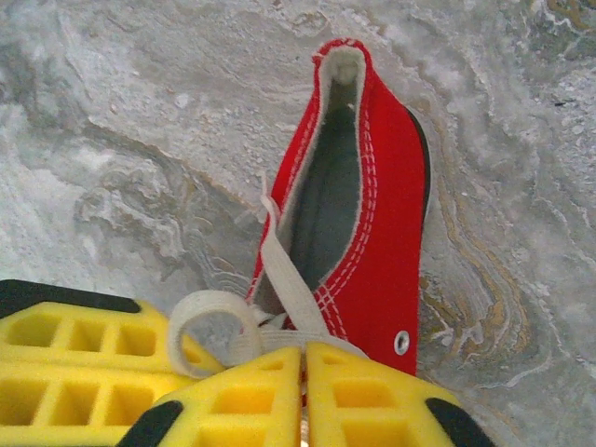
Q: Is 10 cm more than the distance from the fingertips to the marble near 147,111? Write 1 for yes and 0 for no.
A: 0
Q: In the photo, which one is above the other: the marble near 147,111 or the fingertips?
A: the marble near 147,111
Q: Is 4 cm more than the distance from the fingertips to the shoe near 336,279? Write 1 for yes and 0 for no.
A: 1
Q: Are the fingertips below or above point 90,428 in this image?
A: above
